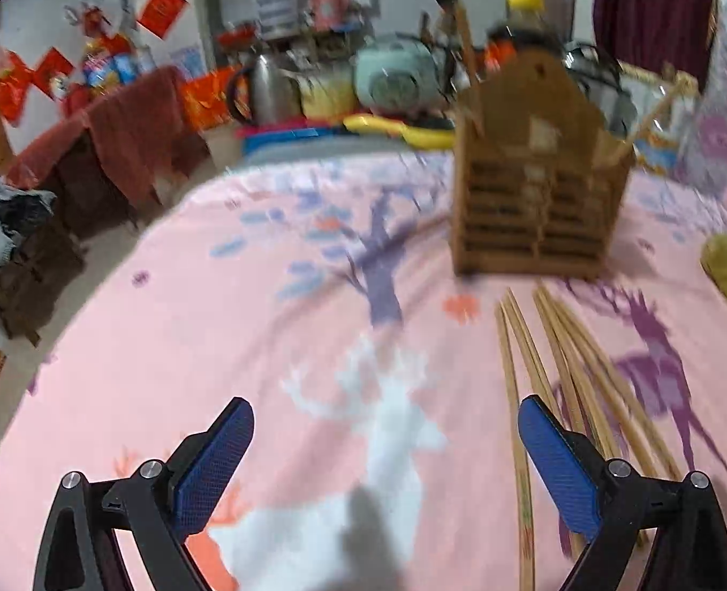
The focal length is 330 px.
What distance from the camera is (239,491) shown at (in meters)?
0.15

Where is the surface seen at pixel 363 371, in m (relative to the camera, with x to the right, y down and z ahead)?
(0.000, 0.048, 0.204)

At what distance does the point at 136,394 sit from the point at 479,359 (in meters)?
0.25

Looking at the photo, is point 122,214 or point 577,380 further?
point 122,214

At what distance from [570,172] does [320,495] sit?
27.1 cm

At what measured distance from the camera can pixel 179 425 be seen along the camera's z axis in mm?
178

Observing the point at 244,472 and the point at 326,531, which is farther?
the point at 244,472

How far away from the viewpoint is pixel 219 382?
20.4 centimetres

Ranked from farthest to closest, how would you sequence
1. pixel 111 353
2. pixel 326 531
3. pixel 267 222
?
pixel 267 222, pixel 111 353, pixel 326 531

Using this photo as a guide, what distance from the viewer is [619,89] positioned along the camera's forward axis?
0.55 metres

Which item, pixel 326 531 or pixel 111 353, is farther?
pixel 111 353

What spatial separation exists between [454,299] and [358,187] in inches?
9.16

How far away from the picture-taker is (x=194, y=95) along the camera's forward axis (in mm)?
1451

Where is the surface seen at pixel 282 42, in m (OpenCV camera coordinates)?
(-0.514, -1.518, 1.509)

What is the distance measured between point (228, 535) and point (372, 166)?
46.2 centimetres

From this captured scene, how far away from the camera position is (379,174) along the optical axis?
437 millimetres

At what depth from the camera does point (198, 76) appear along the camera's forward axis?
1624 millimetres

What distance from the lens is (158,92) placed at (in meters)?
1.28

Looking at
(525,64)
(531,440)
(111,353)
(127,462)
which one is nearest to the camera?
(531,440)

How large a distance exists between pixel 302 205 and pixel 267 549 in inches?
14.07

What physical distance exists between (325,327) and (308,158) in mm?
464

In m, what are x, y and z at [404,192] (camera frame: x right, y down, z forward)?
(0.050, -0.129, 0.393)

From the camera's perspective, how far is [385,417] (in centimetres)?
17.9
